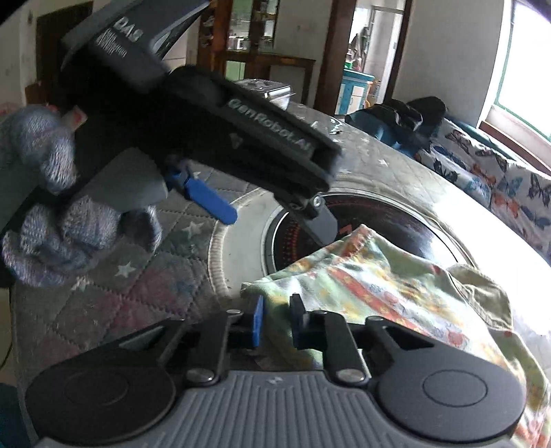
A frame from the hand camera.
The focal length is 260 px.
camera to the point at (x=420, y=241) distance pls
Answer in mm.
approximately 277 millimetres
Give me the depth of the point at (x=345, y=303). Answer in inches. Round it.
approximately 7 inches
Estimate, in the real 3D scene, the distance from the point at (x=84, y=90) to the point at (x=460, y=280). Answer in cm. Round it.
approximately 34 centimetres
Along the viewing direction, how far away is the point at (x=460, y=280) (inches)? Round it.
approximately 9 inches
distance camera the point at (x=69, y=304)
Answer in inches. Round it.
approximately 6 inches
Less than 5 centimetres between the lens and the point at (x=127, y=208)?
no
